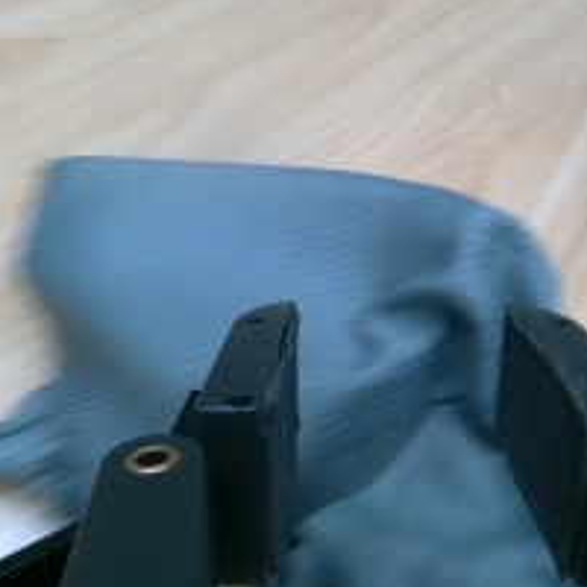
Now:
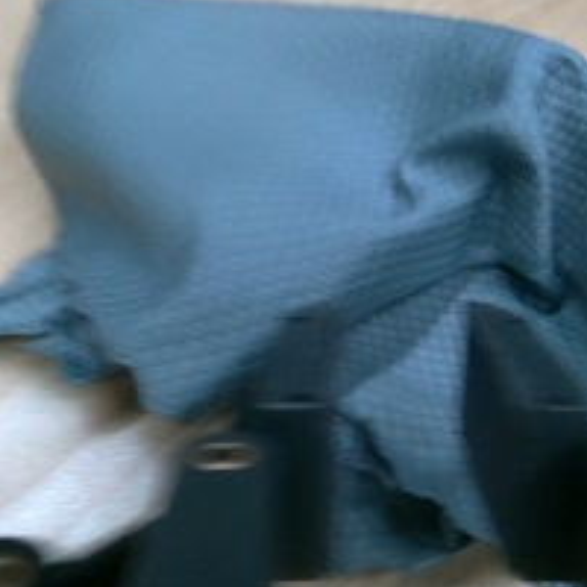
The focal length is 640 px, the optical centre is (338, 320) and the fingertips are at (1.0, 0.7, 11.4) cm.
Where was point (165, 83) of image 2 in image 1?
[155, 243]
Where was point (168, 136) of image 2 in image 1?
[157, 295]
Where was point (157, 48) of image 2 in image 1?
[148, 209]
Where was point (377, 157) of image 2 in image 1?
[341, 307]
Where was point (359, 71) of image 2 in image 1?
[325, 230]
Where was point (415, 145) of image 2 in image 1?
[375, 299]
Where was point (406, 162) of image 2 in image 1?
[367, 315]
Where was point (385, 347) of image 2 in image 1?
[352, 477]
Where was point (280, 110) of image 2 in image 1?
[256, 268]
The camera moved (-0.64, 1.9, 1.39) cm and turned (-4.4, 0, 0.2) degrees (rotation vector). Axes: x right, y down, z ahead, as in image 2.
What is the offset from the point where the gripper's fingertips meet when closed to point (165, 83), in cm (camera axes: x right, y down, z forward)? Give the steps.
Match in image 1: (155, 243)
Lens distortion: small
Without the rotation = (155, 243) rotated by (4.4, 0, -0.2) degrees = (152, 193)
Parallax in y = 193 - 83 = 110 px
Pixels from centre = 193 - 320 = -127 px
Depth = (focal length × move down - pixels from centre × move ahead) / parallax = (640 × 1.9 - (-127) × 1.39) / 110 = (1216 - (-176.53)) / 110 = 1392.53 / 110 = 12.7 cm
Right of the camera = (x - centre x) × depth / focal length = (165 - 338) × 12.7 / 640 = -3.4 cm
Down from the camera = (y - centre y) × depth / focal length = (83 - 320) × 12.7 / 640 = -4.7 cm
Offset = (right, down, depth) - fingertips = (-3.4, -4.7, 12.7) - (1.0, 0.7, 11.4) = (-4.4, -5.4, 1.3) cm
Between the fingers? no
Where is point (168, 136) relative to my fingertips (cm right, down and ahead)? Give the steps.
Match in image 1: (157, 295)
Lens distortion: small
Without the rotation = (157, 295) rotated by (4.4, 0, -0.2) degrees = (156, 246)
Parallax in y = 246 - 136 = 110 px
Pixels from centre = 246 - 320 = -74 px
Depth = (focal length × move down - pixels from centre × move ahead) / parallax = (640 × 1.9 - (-74) × 1.39) / 110 = (1216 - (-102.86)) / 110 = 1318.86 / 110 = 12.0 cm
Right of the camera = (x - centre x) × depth / focal length = (168 - 338) × 12.0 / 640 = -3.2 cm
Down from the camera = (y - centre y) × depth / focal length = (136 - 320) × 12.0 / 640 = -3.5 cm
Offset = (right, down, depth) - fingertips = (-3.2, -3.5, 12.0) - (1.0, 0.7, 11.4) = (-4.2, -4.2, 0.6) cm
Between the fingers? no
